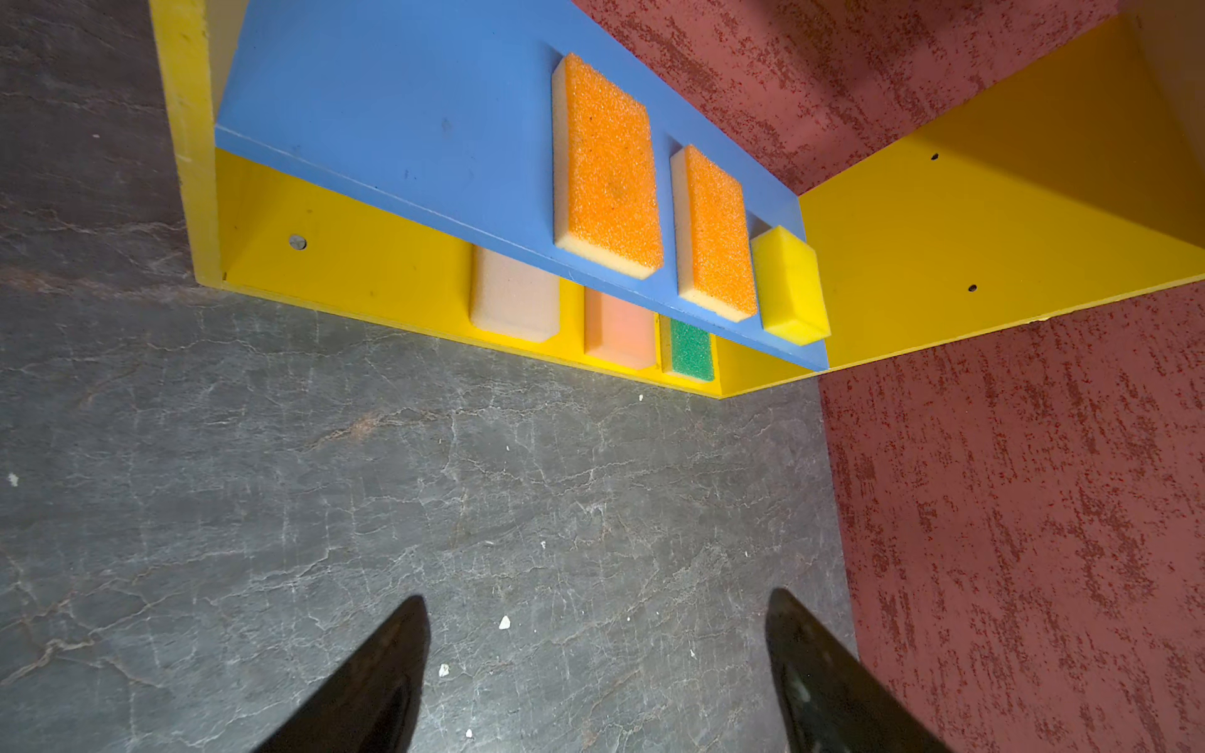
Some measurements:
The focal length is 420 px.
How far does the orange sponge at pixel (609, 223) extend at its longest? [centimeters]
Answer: 11.7
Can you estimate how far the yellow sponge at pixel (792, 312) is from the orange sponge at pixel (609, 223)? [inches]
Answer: 7.7
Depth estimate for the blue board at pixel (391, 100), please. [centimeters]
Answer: 19.6
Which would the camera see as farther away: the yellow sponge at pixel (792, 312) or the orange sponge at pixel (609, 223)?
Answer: yellow sponge
